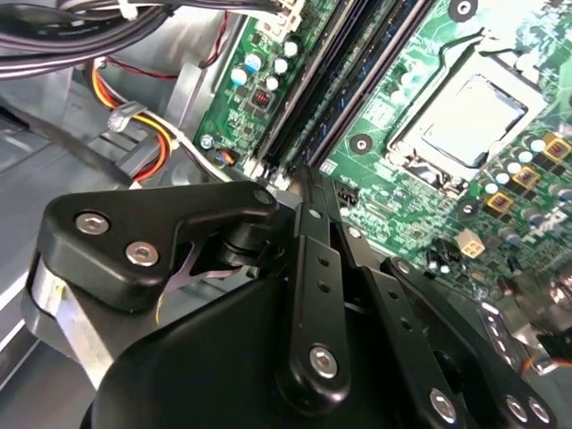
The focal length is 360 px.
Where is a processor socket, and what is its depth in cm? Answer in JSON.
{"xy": [481, 103], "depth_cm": 16.8}
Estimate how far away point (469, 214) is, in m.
0.21
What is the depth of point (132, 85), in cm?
19.9
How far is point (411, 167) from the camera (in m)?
0.19
